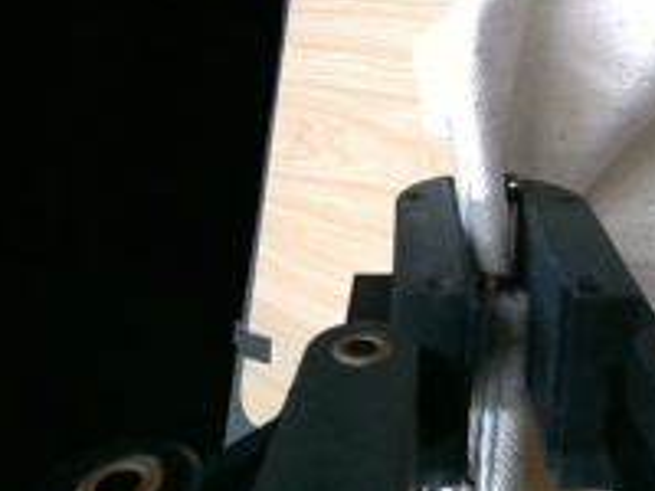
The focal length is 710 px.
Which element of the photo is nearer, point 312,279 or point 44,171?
point 312,279

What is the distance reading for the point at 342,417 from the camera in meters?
0.065

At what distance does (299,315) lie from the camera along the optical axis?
0.571m

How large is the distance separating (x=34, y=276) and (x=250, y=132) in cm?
24.9

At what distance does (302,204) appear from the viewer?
1.843 ft

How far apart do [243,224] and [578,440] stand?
0.722 metres

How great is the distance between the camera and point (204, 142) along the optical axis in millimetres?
751

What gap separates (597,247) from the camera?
0.083m

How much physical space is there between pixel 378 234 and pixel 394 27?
14.4cm

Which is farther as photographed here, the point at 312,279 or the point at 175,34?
the point at 175,34

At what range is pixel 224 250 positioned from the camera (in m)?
0.792

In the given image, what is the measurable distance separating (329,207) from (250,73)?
0.910 feet

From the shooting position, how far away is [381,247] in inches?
19.60

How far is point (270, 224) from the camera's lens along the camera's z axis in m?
0.595

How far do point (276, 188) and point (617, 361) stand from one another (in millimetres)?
521

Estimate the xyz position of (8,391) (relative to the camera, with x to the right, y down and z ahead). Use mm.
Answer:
(-296, 135, 726)

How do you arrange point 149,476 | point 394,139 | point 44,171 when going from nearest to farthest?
point 149,476, point 394,139, point 44,171

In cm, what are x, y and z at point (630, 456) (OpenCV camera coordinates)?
(3.2, 2.2, 7.3)

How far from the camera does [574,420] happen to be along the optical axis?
0.257ft

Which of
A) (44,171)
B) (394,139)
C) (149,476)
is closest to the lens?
(149,476)

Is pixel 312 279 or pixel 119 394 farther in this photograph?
pixel 119 394

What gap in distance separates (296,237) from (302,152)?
0.067m

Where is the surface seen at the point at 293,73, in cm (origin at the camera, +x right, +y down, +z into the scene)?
(-2.6, -13.7, 56.6)
